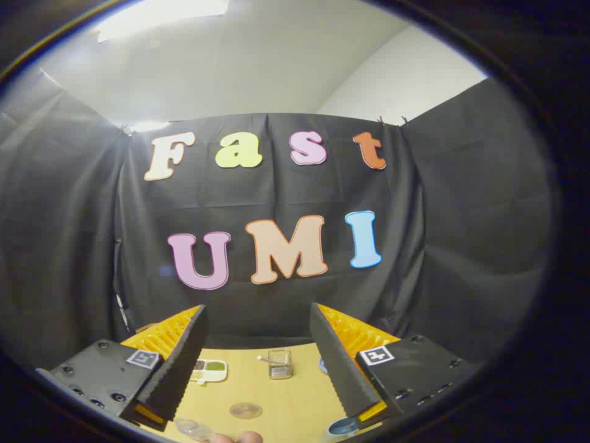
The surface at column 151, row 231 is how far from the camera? 737 mm or so.
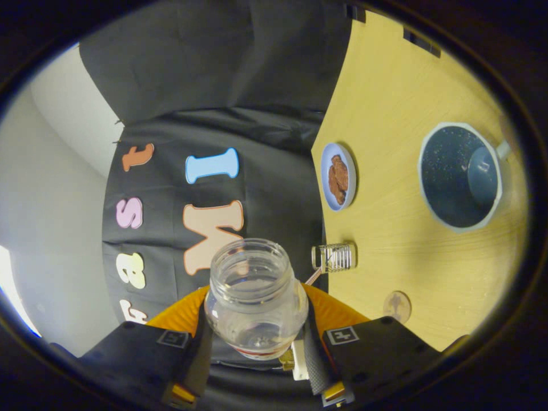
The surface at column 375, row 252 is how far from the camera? 349 mm or so.
